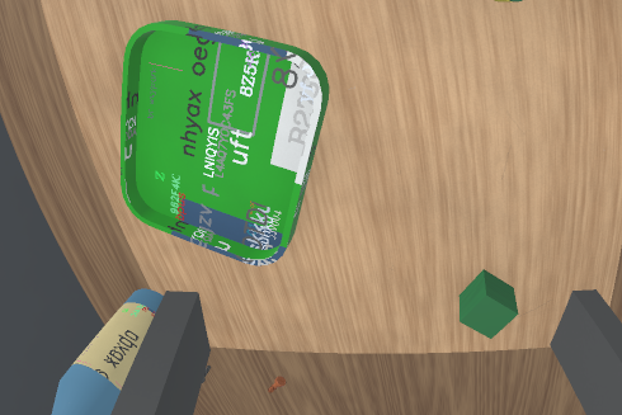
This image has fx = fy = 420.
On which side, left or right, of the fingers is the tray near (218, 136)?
Left
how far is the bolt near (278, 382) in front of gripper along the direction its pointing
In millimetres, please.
~114 millimetres
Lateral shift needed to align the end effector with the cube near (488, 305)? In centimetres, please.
5.8 centimetres to the right
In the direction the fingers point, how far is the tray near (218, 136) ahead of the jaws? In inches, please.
~4.5 inches
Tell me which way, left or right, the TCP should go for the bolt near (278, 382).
Left
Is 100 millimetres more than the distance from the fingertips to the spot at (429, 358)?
No
